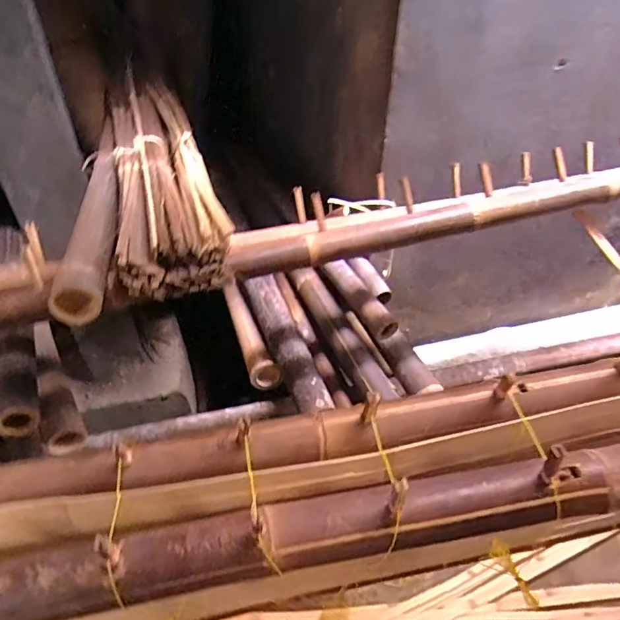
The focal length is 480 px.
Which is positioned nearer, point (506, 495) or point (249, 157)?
point (506, 495)

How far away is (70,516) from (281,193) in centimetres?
125.2

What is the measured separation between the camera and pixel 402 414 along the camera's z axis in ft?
2.035

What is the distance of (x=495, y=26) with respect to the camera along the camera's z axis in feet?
3.262

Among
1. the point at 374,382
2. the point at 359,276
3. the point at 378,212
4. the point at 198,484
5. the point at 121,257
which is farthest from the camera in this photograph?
the point at 359,276

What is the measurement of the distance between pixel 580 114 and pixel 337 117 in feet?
2.142

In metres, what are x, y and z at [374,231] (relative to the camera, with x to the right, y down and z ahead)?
(0.128, -0.155, 0.940)

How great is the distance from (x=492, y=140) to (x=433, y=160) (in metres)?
0.201

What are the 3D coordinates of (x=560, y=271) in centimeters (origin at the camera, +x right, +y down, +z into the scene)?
(88.6, -13.6, 168.7)

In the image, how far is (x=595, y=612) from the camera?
1.224 meters

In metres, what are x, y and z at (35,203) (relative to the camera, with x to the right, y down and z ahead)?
(-0.725, -0.282, 1.264)

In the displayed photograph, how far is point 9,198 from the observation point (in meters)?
1.321

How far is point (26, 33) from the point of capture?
3.498 feet

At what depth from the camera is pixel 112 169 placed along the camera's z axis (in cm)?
100.2

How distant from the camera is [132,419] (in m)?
1.713

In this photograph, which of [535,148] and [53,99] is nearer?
[53,99]

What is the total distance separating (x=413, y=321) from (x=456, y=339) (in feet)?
0.572

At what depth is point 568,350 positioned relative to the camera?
1462mm

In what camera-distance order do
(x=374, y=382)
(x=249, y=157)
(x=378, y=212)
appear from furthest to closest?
1. (x=249, y=157)
2. (x=374, y=382)
3. (x=378, y=212)

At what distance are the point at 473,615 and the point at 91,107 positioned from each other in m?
1.726

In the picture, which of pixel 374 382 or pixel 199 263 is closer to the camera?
pixel 199 263

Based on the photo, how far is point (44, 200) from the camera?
1258 millimetres

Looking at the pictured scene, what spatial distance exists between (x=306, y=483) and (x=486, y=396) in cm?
26.7
